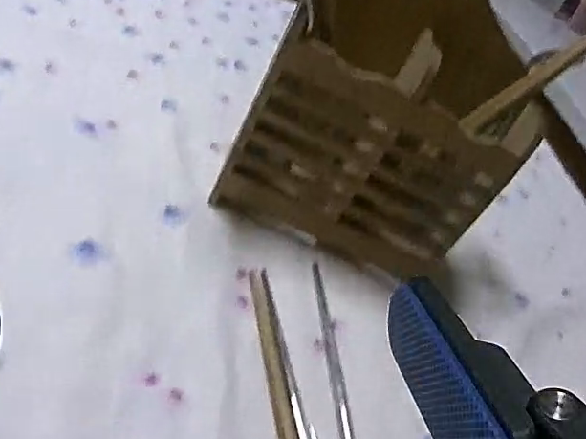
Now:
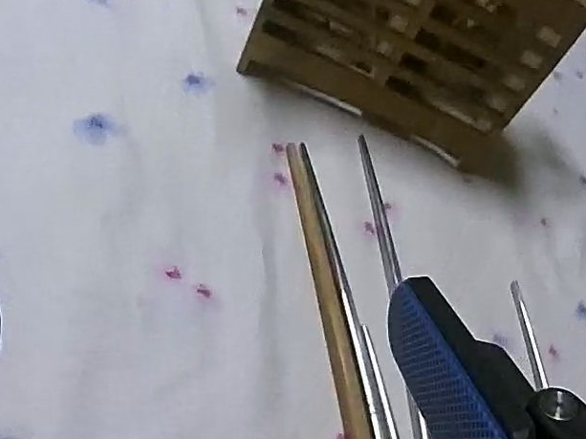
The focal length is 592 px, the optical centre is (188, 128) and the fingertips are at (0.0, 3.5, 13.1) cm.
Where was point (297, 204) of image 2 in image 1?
[256, 321]
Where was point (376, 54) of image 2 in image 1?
[331, 193]
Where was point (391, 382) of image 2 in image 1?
out of view
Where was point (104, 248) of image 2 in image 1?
[91, 355]
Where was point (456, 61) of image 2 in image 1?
[400, 201]
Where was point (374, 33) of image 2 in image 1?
[329, 176]
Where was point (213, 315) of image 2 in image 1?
[183, 412]
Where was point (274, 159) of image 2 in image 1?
[238, 283]
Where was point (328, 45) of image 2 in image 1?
[289, 184]
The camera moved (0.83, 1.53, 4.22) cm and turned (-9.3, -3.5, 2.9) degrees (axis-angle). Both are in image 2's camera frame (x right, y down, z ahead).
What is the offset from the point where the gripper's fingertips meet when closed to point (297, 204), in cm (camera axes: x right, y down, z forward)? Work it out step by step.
Same point in image 1: (256, 321)
Lens distortion: too large to triangulate
Estimated depth ≈ 24.7 cm
Right of the camera = (x - centre x) · depth / focal length = (297 - 188) · 24.7 / 592 = 4.5 cm
Down from the camera = (y - centre y) · depth / focal length = (204 - 128) · 24.7 / 592 = 3.2 cm
From the fingertips = (right, down, depth) - fingertips = (4.5, 3.2, 24.7) - (0.0, 3.5, 13.1) = (4.5, -0.3, 11.6) cm
Between the fingers? no
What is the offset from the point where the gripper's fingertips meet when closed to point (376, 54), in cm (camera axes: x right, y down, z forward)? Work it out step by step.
Same point in image 1: (331, 193)
Lens distortion: too large to triangulate
Estimated depth ≈ 26.9 cm
Right of the camera ≈ 8.9 cm
Down from the camera ≈ -3.5 cm
From the fingertips = (right, down, depth) - fingertips = (8.9, -3.5, 26.9) - (0.0, 3.5, 13.1) = (8.9, -7.0, 13.8) cm
Between the fingers? no
